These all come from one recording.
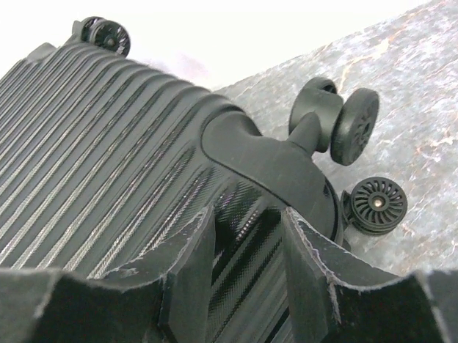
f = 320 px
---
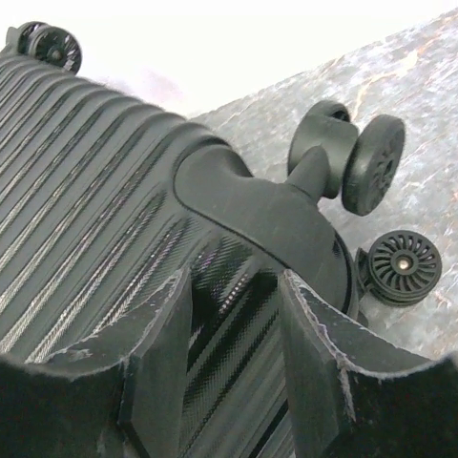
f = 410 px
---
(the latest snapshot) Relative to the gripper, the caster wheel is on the left.
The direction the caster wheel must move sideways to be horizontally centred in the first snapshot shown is right.
